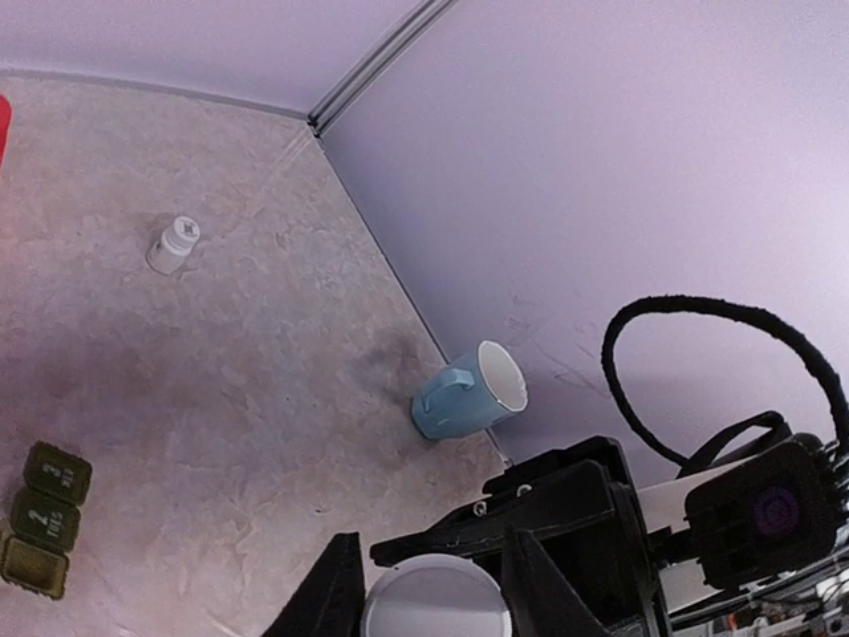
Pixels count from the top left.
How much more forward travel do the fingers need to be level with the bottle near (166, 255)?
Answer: 0.272 m.
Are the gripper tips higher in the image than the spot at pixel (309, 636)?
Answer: Yes.
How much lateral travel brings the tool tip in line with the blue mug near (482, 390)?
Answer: 0.054 m to the right.
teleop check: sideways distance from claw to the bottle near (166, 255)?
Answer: 0.215 m to the left.
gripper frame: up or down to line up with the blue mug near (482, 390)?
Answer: Down.
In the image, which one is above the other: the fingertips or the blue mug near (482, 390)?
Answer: The blue mug near (482, 390).
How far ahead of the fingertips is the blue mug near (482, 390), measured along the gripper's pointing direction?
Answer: 0.309 m.
